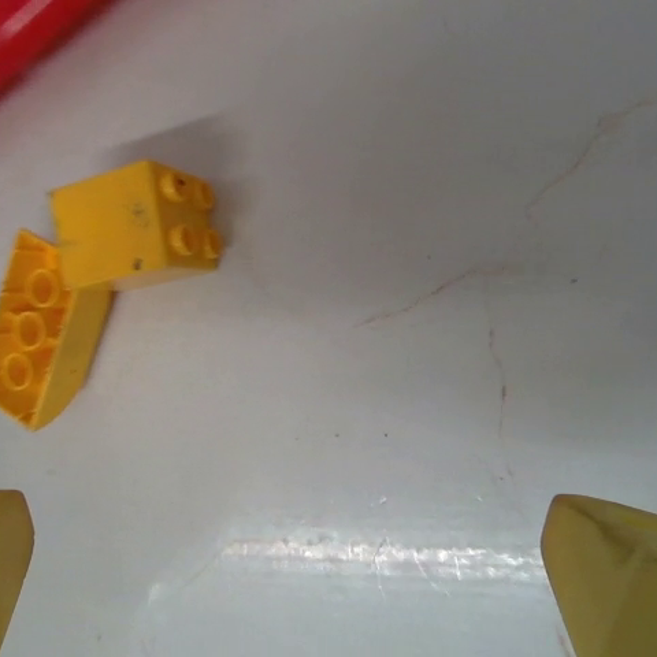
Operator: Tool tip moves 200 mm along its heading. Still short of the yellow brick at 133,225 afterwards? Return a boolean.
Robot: False
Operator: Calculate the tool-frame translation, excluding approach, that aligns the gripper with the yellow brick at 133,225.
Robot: 45 mm left, 29 mm up
